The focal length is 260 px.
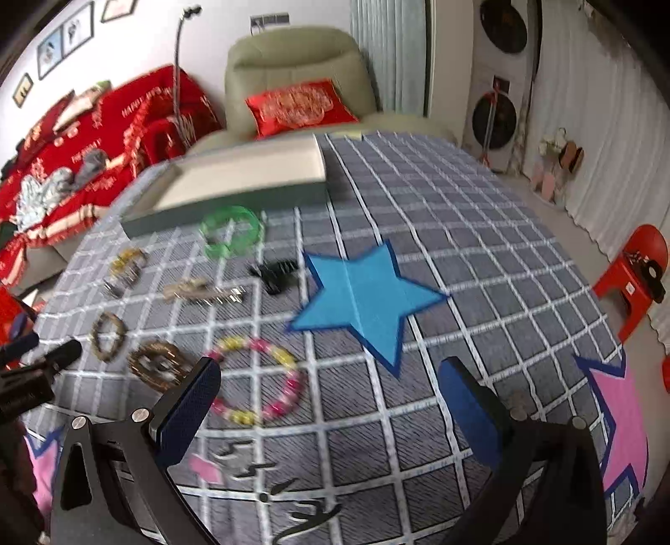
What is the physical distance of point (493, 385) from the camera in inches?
5.72

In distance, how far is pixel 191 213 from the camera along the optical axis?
0.907 feet

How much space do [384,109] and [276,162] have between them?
1.14 m

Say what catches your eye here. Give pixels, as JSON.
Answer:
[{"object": "bead bracelet", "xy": [260, 380]}]

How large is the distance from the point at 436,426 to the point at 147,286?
0.29 m

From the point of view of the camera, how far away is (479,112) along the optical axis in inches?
48.69

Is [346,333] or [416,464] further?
[346,333]

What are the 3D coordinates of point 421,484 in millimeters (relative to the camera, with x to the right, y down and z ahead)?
(54, 115, 109)

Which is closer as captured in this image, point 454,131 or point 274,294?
point 274,294

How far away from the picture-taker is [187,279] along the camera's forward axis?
22.6 cm

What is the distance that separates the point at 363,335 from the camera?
0.18 metres

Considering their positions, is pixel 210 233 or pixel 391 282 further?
pixel 210 233

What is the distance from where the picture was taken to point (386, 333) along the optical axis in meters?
0.18

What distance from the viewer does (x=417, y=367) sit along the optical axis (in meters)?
0.16

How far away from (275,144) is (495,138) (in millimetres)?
1912

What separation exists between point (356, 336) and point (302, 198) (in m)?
0.18

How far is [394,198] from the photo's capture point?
0.31 metres

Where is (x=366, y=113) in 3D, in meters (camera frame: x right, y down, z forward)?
(0.197, -0.893, 1.111)
